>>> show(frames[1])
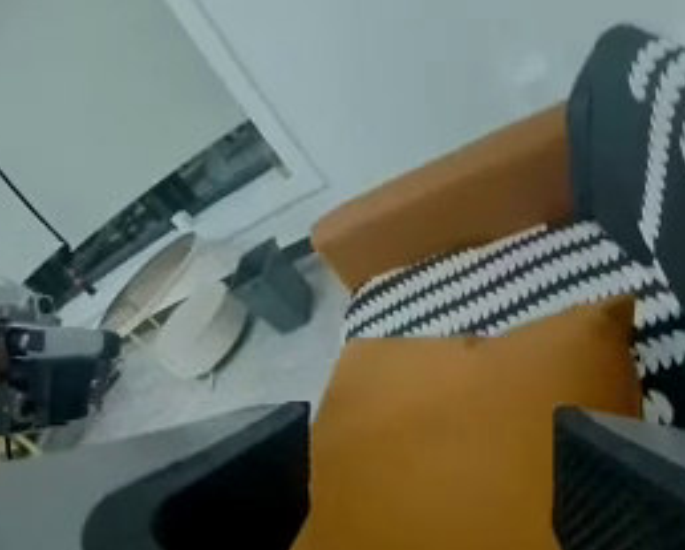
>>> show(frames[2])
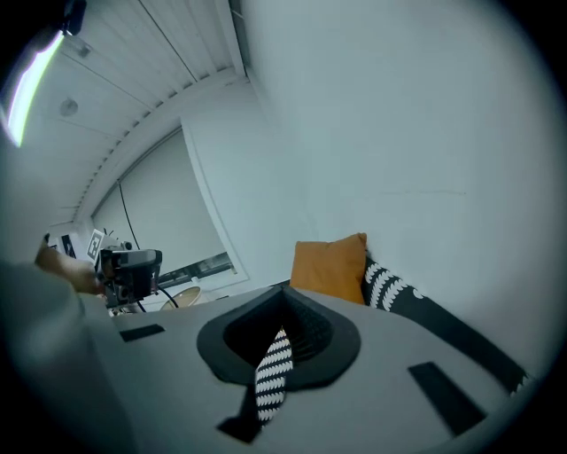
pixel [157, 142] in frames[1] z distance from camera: 1.671 meters
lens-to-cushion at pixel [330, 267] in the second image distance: 0.489 meters
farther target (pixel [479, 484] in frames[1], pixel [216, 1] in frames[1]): Pixel [216, 1] in frames[1]
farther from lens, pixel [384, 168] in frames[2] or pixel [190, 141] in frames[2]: Pixel [190, 141] in frames[2]
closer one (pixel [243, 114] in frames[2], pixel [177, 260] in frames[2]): Pixel [243, 114] in frames[2]
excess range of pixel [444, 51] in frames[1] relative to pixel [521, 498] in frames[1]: 0.869 meters
